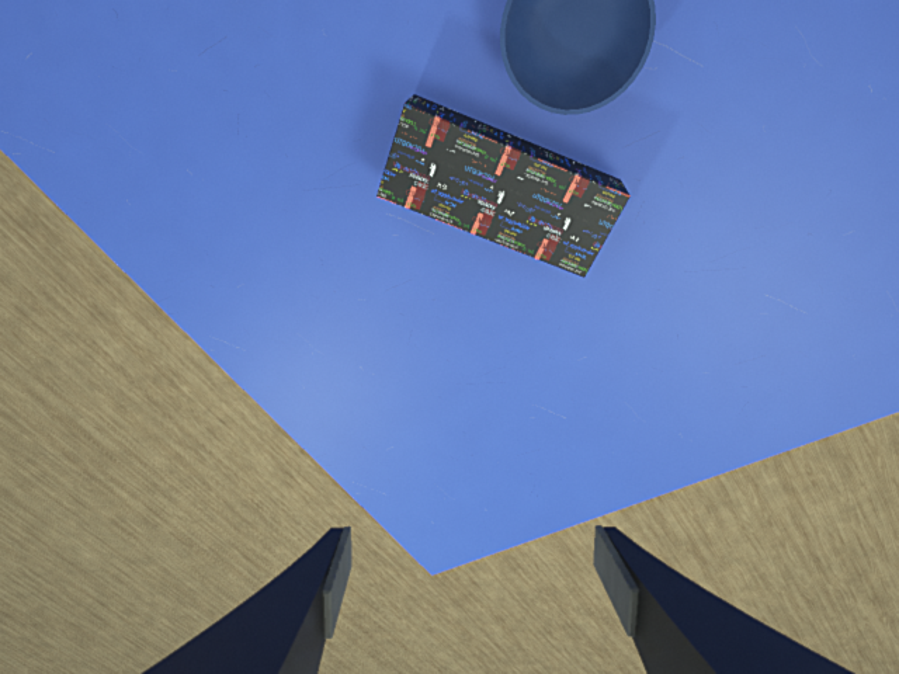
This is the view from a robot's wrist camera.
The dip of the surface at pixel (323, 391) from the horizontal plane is 0°.
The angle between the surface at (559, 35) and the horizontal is 0°.
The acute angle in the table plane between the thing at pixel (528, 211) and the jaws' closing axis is 20°.
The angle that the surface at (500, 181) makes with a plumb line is 90°.
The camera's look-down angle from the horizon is 58°.
